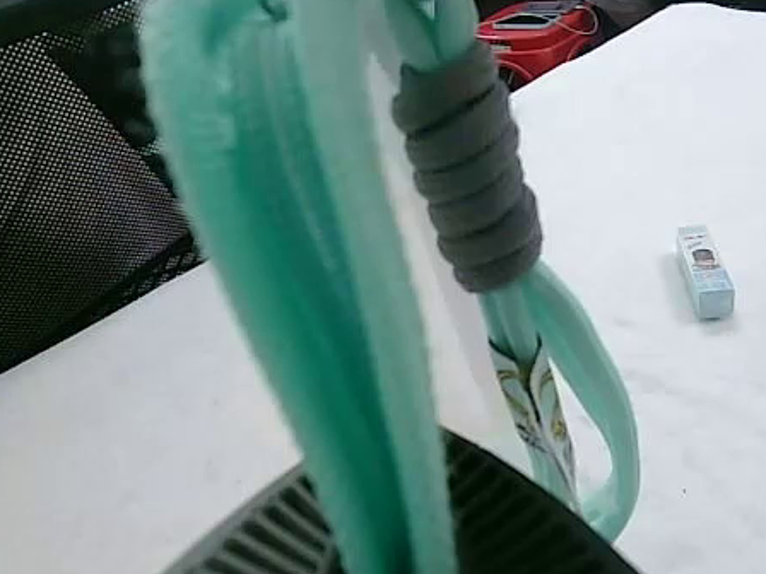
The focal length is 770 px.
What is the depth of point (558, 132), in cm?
46.9
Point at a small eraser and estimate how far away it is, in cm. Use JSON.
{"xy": [707, 277], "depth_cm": 31.4}
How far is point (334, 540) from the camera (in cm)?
10.2
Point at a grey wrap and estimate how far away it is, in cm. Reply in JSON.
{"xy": [452, 111], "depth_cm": 10.9}
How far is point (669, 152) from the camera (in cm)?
41.7
